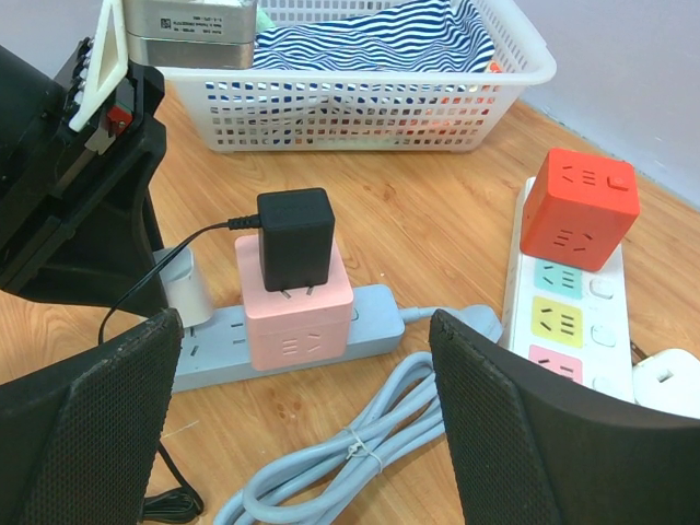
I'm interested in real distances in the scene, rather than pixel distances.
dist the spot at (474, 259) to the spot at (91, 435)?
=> Looks like 13.6 in.
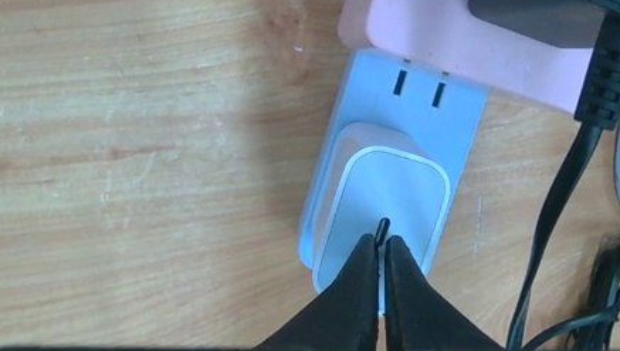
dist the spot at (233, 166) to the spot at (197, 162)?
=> Looks like 0.5 in.
